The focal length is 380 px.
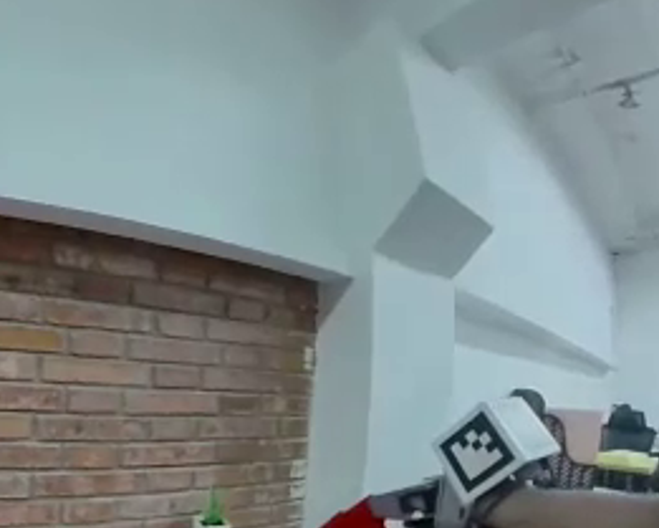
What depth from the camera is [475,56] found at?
1.245 metres

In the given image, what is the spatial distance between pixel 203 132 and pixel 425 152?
20.52 inches

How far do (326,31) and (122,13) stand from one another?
2.291ft

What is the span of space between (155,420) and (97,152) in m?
0.559

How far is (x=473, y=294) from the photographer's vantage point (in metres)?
1.497

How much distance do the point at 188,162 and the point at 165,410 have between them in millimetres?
528

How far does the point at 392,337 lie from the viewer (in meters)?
1.015

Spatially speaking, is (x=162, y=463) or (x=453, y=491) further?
(x=162, y=463)

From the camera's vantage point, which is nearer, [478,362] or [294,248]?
[294,248]

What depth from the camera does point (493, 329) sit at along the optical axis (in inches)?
79.23

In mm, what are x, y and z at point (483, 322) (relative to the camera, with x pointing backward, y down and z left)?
(-1881, 248, -731)

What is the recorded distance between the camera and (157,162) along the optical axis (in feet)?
2.257

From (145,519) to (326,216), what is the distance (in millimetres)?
846

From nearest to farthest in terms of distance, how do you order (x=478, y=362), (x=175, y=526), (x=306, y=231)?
(x=175, y=526) < (x=306, y=231) < (x=478, y=362)

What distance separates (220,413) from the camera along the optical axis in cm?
82.1

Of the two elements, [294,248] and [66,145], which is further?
[294,248]

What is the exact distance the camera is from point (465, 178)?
1.128m

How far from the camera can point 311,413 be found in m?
1.028

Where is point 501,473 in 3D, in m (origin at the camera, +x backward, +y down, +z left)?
(-0.293, 0.157, -0.150)

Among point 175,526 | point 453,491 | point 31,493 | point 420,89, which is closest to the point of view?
point 453,491

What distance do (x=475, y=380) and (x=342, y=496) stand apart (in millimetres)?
1130

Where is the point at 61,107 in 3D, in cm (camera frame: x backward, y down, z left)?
(-56.8, -31.2, 44.4)

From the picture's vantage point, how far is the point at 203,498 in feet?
2.417
